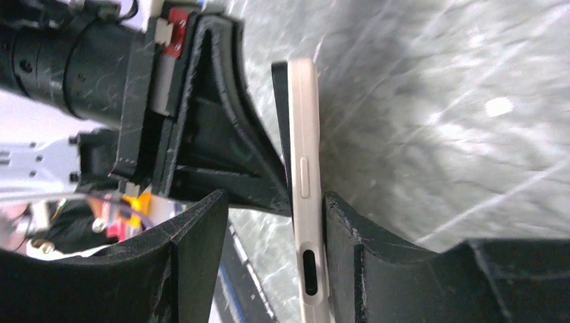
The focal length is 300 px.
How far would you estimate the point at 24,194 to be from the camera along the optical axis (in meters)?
0.37

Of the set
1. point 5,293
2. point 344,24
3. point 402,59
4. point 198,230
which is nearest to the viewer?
point 5,293

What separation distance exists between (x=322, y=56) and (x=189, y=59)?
0.09m

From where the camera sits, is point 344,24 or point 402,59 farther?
point 344,24

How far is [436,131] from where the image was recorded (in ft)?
0.43

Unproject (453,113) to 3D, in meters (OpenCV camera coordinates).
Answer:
(0.070, -0.020, 0.125)

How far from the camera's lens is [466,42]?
0.392 feet

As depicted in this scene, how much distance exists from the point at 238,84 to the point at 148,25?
0.171 feet

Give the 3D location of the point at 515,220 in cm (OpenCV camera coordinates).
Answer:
(8.3, 2.1, 10.7)

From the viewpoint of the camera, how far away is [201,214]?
107 millimetres

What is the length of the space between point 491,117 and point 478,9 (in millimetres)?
42

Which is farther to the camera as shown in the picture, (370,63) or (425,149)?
(370,63)

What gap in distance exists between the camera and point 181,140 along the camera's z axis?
15.8 centimetres

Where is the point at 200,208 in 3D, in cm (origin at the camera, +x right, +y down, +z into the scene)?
(-3.2, 1.8, 11.5)

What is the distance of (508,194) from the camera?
10.9 cm

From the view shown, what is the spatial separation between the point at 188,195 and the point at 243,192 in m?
0.03

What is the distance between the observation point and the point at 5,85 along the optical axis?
0.495 ft

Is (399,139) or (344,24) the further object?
(344,24)

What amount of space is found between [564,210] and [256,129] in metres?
0.14

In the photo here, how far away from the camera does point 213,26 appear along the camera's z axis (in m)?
0.13

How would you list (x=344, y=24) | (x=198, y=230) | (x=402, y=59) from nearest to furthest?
1. (x=198, y=230)
2. (x=402, y=59)
3. (x=344, y=24)

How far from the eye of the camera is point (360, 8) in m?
0.17
